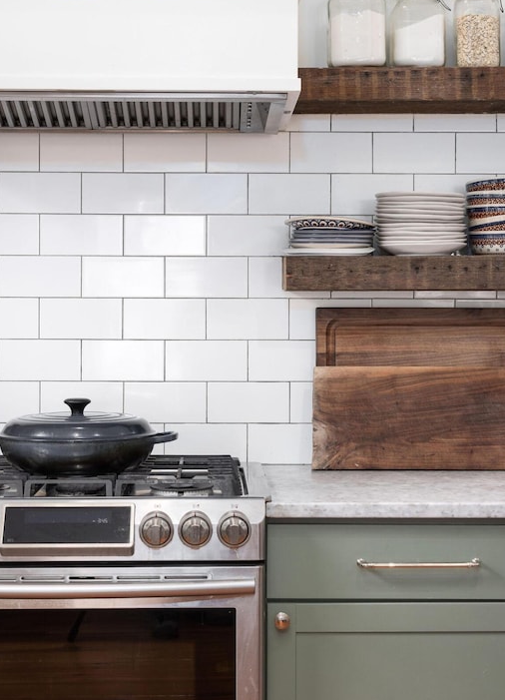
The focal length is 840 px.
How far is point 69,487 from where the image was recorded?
1.95m

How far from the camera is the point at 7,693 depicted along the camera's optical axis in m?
1.78

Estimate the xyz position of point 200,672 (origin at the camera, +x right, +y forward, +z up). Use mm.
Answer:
(-111, 1800, -685)

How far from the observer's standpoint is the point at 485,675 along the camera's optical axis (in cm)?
188

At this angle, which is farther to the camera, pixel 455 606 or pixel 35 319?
pixel 35 319

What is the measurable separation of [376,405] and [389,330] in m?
0.25

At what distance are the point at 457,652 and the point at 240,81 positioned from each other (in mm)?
1388

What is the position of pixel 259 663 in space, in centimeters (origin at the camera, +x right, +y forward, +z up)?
(2, 180, -67)

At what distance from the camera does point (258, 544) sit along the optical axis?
180 centimetres

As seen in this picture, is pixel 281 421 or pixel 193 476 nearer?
pixel 193 476

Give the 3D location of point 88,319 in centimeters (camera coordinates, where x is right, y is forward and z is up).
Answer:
(-48, 244, 9)

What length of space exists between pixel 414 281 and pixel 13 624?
1310mm

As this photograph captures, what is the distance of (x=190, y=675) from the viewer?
1800 millimetres

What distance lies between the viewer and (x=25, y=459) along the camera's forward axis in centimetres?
191

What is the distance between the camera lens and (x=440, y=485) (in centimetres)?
208

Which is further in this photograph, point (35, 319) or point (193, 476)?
point (35, 319)

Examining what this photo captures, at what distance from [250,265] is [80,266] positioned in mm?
492

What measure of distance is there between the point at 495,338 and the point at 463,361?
4.7 inches

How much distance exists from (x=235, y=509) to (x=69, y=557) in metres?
0.36

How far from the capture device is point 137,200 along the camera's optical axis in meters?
2.44

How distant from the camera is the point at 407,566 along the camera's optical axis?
1858 millimetres
